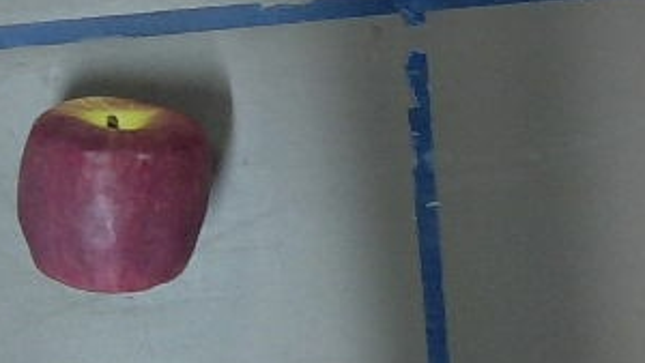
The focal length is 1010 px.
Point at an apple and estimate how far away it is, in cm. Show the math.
Pixel: (112, 190)
Opposite edges: (96, 290), (128, 99)
Span in pixels = sqrt((128 - 96)^2 + (290 - 99)^2) = 194 px
Real span ≈ 7.8 cm
Distance = focal length * real span / span in pixels = 1010 * 7.8 / 194 = 40.6 cm
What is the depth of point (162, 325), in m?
0.470
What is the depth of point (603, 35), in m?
0.432
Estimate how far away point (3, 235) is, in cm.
45.7
